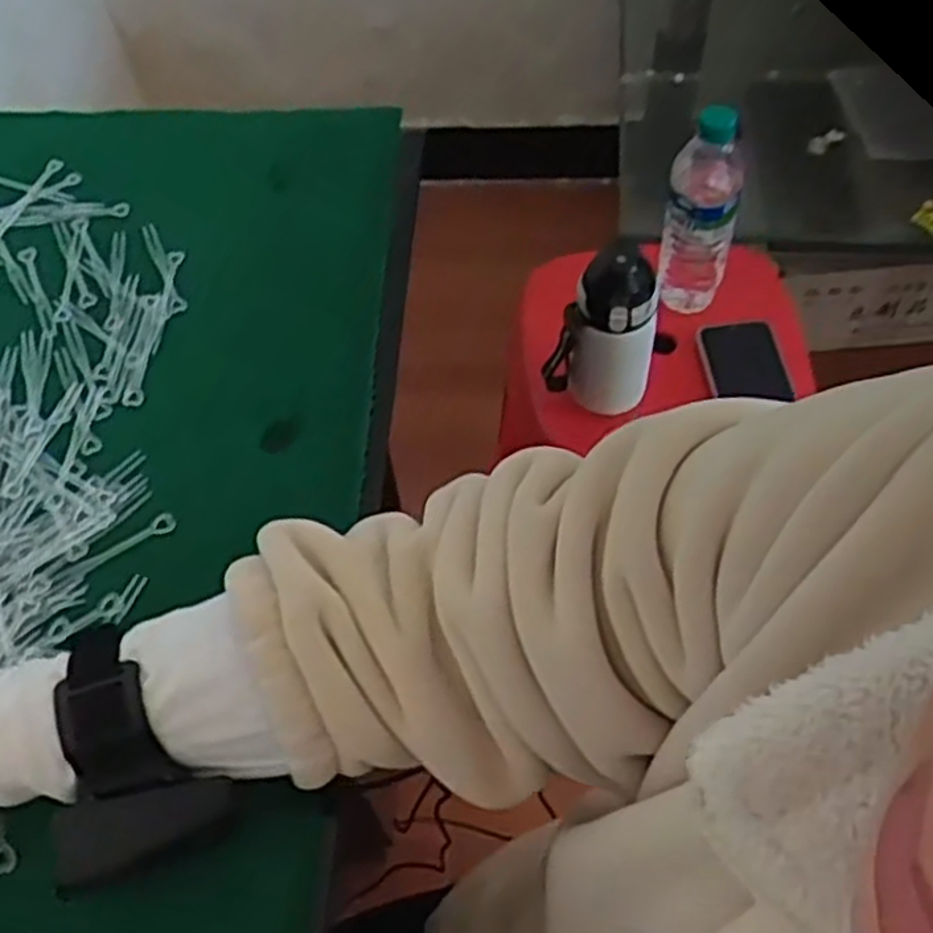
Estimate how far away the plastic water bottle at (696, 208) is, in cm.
90.5
